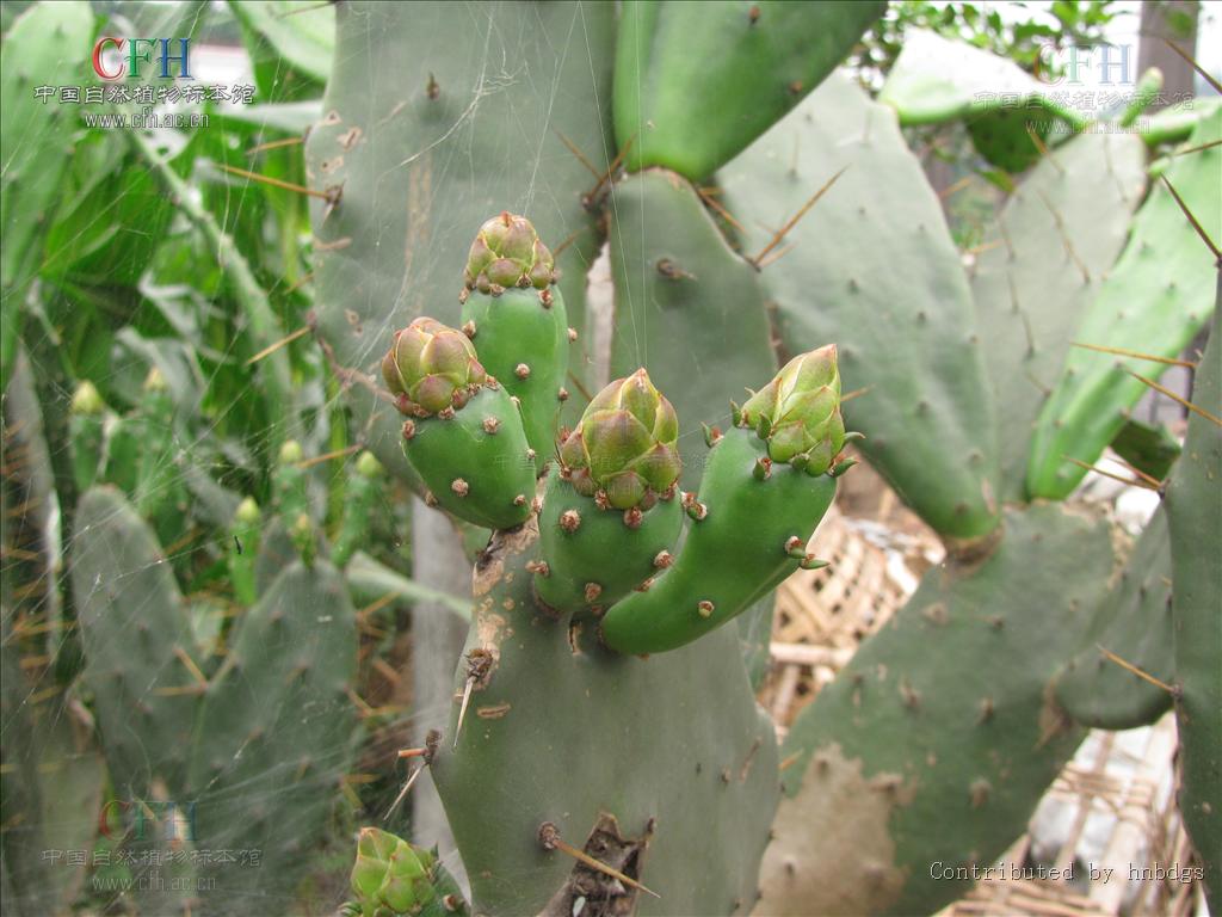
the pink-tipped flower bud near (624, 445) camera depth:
12.4 inches
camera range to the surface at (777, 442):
12.8 inches
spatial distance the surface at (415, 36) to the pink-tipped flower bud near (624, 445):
6.9 inches
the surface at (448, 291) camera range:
16.8 inches
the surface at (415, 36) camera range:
17.4 inches
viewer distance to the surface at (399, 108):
17.2 inches
